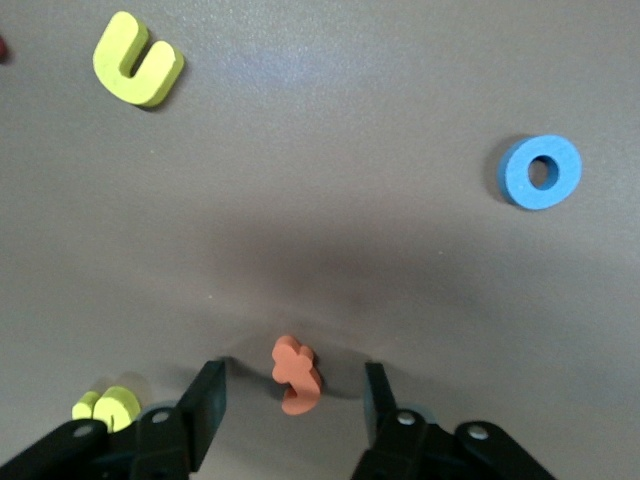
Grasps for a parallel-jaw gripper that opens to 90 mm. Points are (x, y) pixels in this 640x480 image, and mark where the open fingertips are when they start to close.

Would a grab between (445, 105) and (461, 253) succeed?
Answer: No

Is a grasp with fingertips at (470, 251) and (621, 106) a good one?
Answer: Yes

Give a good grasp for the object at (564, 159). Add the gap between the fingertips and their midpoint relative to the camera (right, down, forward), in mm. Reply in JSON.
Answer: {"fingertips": [[519, 236], [548, 103]], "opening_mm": 47, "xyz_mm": [75, -24, 136]}

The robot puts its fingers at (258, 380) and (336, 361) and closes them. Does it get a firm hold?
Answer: Yes

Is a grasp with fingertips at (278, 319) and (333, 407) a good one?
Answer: Yes

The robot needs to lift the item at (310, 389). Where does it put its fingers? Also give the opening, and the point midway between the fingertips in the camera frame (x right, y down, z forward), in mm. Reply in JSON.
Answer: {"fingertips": [[252, 379], [345, 362]], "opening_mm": 39, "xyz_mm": [-10, 53, 157]}

